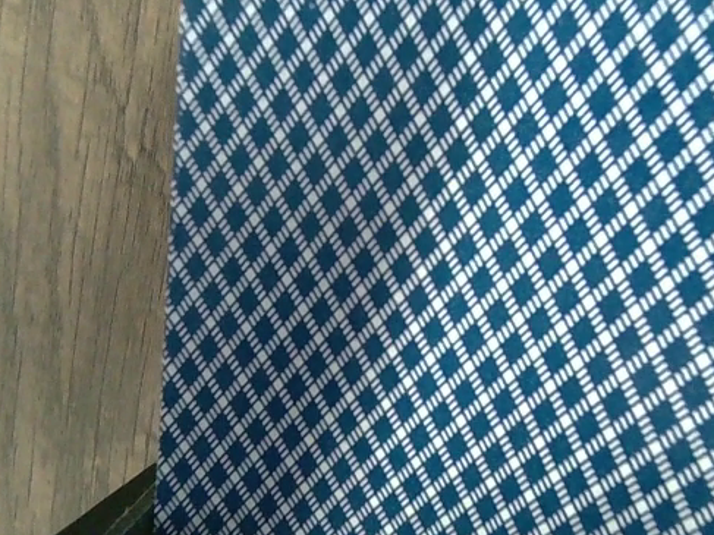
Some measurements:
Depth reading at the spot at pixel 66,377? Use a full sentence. The image puts the spot at pixel 66,377 at a depth of 13.1 cm.
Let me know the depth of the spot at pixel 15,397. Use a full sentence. The distance from the camera to the spot at pixel 15,397 is 13.7 cm.
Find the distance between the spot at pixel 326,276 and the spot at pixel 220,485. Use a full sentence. Measured in 3D, the distance from the spot at pixel 326,276 to the spot at pixel 220,485 is 2.7 cm.
